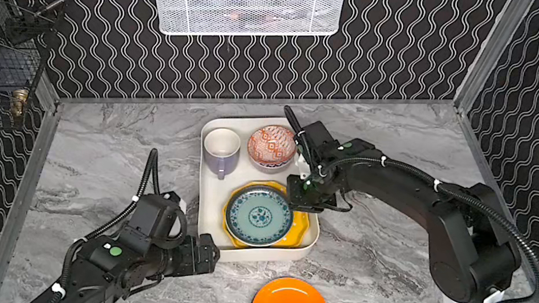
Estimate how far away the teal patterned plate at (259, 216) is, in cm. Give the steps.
Actual size ~ 14.4 cm
Edges: (259, 185), (259, 246)
Size in the image = 246 - 185 = 61 px
Focal length ~ 430 px
Distance = focal length * actual size / size in the image = 430 * 14.4 / 61 = 101.5 cm
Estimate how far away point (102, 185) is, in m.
1.042
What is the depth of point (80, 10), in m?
1.050
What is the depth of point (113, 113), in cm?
119.9
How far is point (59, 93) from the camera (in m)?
1.247
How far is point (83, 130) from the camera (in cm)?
116.0
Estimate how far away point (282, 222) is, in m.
0.961
